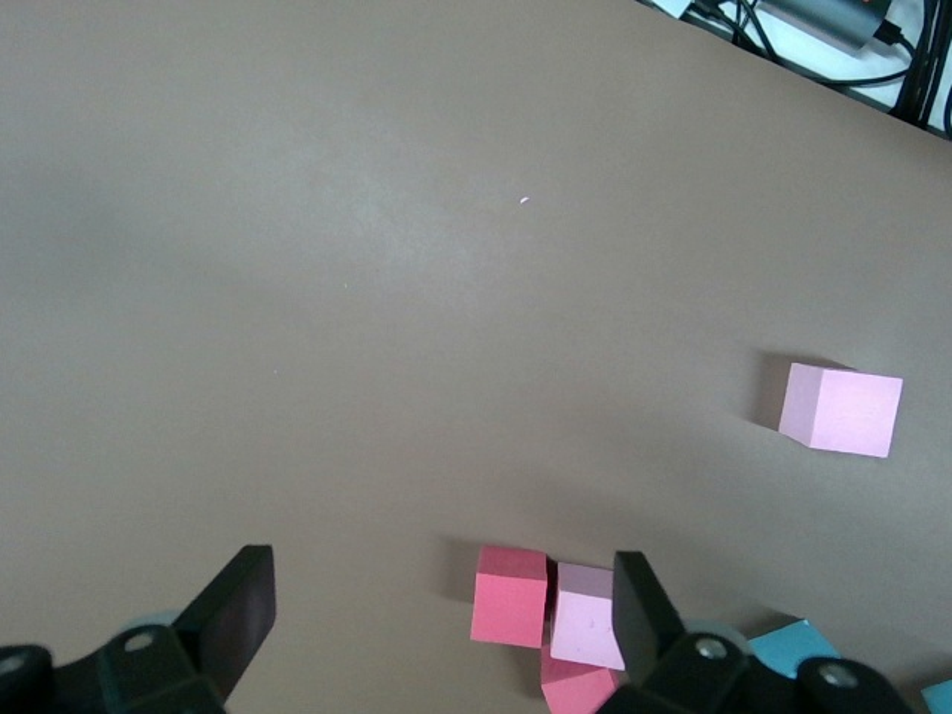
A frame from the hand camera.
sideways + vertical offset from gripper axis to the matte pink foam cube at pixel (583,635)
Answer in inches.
Right by 4 in / down by 8 in.
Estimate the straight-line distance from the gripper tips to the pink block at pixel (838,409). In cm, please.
40 cm.
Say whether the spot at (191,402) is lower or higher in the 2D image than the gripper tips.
Higher.
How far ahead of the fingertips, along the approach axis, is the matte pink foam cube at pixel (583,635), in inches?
12 in.
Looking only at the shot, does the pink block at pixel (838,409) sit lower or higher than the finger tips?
Higher.
